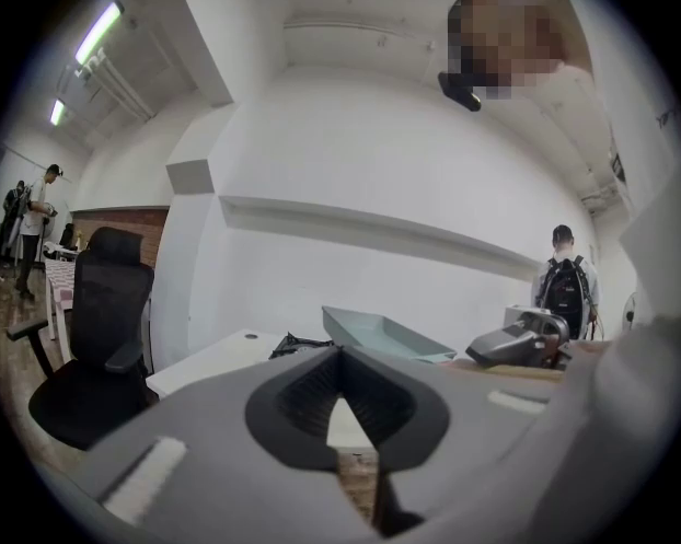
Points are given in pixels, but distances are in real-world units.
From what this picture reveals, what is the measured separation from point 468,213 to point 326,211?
32.78 inches

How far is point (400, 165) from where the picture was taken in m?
0.807

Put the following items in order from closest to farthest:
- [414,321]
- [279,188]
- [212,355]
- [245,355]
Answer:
1. [212,355]
2. [245,355]
3. [279,188]
4. [414,321]

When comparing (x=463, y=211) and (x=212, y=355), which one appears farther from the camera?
(x=463, y=211)

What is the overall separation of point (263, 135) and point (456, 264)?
1.502 meters

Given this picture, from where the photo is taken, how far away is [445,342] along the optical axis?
92.3cm

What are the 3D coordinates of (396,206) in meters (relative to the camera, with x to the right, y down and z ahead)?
(0.291, -0.340, 0.793)

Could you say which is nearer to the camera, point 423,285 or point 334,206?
point 334,206

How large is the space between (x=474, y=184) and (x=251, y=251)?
1481 millimetres

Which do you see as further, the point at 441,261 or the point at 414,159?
the point at 441,261

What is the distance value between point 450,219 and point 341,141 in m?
0.771

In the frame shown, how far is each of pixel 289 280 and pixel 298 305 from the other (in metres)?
0.152

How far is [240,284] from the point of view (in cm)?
91.4

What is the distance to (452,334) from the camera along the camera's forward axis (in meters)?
0.926

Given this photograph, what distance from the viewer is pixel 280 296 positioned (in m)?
0.916

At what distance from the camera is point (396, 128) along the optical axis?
826 millimetres

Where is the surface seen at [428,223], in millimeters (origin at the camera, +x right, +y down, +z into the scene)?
(466, -254, 792)

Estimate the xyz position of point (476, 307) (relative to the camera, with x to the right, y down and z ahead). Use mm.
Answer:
(939, 247, 938)

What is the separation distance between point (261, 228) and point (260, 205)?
13.9 centimetres

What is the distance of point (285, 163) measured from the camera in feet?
2.625

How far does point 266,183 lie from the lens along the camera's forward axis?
79.2 centimetres

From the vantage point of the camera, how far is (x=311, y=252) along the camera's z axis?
93.4cm

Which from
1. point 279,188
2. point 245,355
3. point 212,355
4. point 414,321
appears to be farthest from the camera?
point 414,321
